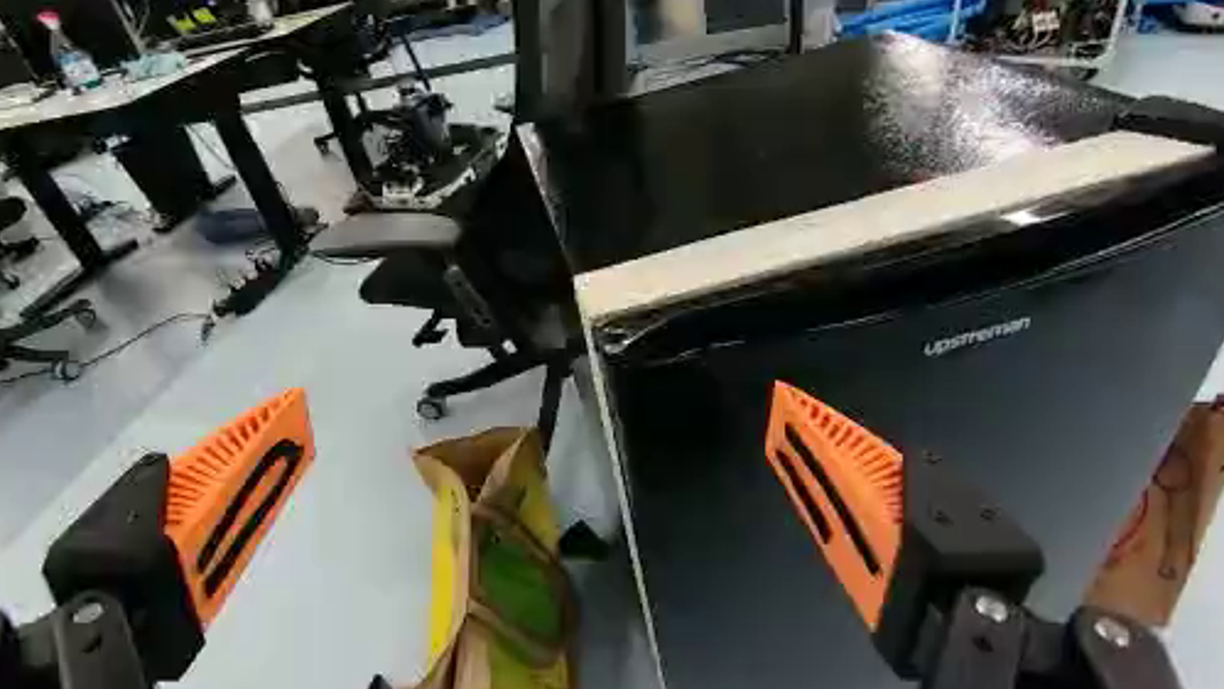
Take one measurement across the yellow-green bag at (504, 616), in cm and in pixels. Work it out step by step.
Actual span ≈ 23.4 cm
Endpoints: (430, 621), (574, 612)
Span in the image = √((574 - 430)² + (621 - 612)²) = 144 px
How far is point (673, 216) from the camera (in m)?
0.431
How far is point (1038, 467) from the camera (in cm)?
45.2
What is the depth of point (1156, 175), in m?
0.352
